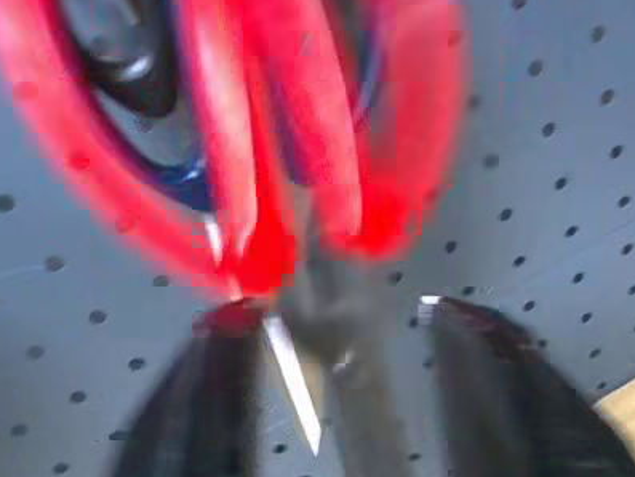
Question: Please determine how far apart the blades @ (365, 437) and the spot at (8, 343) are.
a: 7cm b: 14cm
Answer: b

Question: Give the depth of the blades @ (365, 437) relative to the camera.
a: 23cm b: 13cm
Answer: b

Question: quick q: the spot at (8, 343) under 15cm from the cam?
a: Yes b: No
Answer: b

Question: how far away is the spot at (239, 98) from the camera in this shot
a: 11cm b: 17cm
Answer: a

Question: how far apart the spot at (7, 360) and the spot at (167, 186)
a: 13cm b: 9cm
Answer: a

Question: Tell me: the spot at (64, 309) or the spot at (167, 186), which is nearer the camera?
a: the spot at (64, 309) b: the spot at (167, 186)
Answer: b

